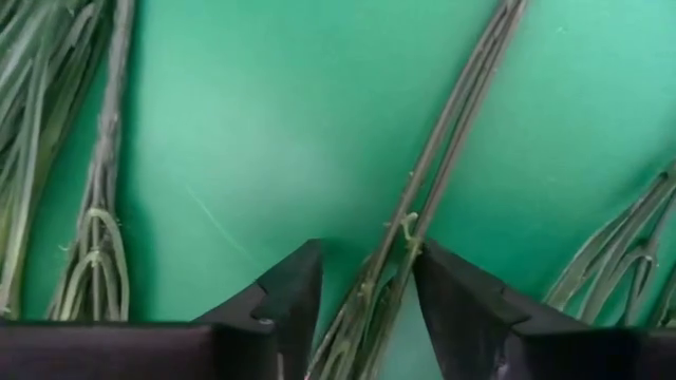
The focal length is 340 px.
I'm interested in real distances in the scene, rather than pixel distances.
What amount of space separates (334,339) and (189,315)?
5.2cm

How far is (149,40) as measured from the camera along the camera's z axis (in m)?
0.11

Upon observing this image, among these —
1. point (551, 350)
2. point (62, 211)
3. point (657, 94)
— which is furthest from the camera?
point (62, 211)

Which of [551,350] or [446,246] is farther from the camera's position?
[446,246]

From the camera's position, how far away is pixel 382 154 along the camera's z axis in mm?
110

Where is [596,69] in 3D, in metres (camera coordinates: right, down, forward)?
(0.073, -0.036, 0.097)

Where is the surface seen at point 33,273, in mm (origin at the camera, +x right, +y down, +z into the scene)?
(-111, 29, 122)

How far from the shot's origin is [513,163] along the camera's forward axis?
0.337 feet

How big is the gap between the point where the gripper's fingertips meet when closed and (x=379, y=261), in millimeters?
5

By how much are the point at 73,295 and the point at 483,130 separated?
0.15 m

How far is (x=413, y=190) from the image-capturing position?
11.0 centimetres

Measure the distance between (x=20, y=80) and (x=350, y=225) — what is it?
11.8cm

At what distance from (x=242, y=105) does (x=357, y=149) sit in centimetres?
4.1

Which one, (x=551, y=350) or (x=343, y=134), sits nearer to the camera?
(x=551, y=350)

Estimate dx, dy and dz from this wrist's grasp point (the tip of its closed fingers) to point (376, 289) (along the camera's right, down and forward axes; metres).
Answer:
(0.002, 0.013, 0.003)

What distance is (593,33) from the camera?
96mm

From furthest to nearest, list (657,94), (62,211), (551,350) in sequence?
(62,211) > (657,94) > (551,350)

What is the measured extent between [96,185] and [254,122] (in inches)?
2.33

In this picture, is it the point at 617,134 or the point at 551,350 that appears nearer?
the point at 551,350

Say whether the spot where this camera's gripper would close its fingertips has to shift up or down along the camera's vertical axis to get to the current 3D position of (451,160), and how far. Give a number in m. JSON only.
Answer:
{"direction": "up", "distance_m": 0.029}

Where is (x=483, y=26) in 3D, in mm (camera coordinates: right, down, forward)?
(42, -49, 99)

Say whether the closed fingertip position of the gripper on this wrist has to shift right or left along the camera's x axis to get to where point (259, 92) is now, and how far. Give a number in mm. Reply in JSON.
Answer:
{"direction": "left", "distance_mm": 37}

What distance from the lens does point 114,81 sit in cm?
11.3

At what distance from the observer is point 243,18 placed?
10.7 cm

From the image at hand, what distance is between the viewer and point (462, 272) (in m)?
0.08

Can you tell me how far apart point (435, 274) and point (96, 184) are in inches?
4.51

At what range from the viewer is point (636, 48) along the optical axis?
95 mm
